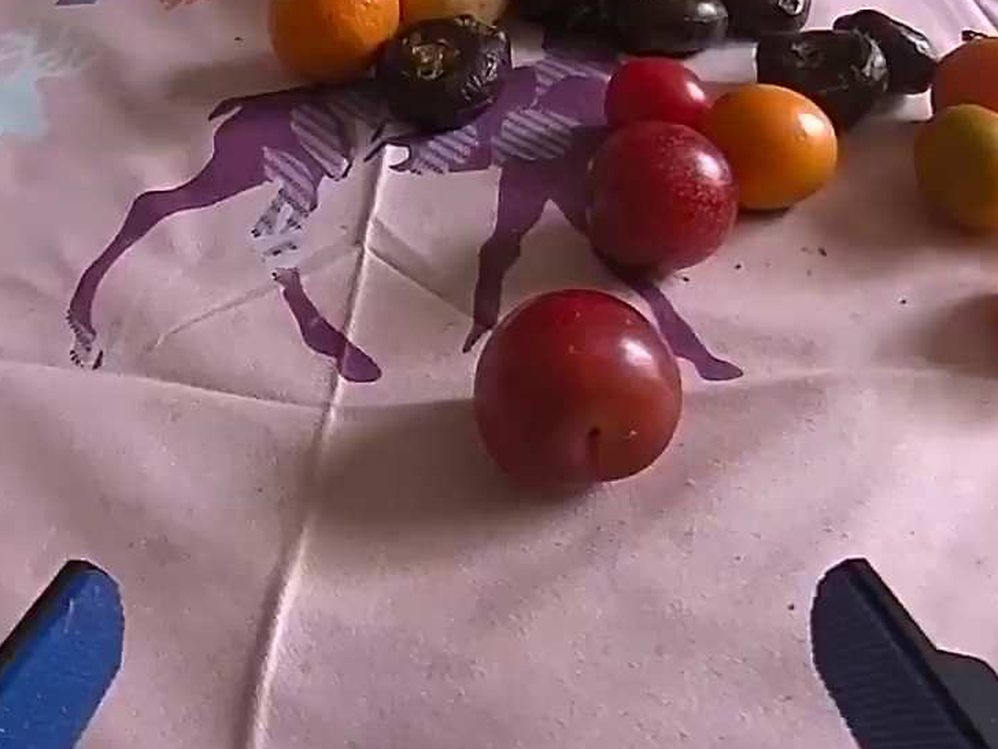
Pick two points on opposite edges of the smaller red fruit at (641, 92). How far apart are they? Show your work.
Actual size ≈ 2.9 cm
Opposite edges: (606, 93), (705, 91)
Size in the image = √((705 - 606)² + (93 - 91)²) = 99 px
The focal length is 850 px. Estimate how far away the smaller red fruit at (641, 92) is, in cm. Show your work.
Depth = focal length × actual size / size in the image = 850 × 2.9 / 99 = 24.9 cm
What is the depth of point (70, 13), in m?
0.341
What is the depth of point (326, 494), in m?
0.175
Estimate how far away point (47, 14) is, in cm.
34.3
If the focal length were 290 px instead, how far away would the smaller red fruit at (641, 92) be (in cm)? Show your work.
Depth = focal length × actual size / size in the image = 290 × 2.9 / 99 = 8.5 cm
